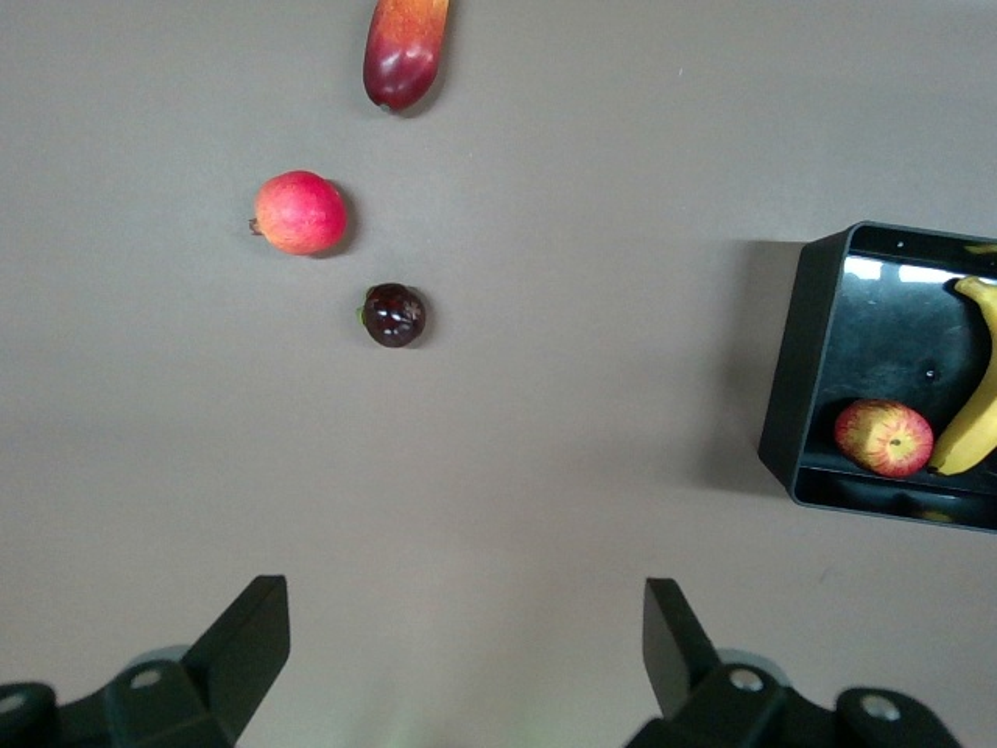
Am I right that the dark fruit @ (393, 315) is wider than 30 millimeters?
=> Yes
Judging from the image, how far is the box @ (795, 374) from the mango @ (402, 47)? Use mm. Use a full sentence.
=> Between the box and the mango, the distance is 455 millimeters.
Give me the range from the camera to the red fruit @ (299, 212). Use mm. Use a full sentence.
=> The camera's distance to the red fruit @ (299, 212) comes out to 535 millimeters.
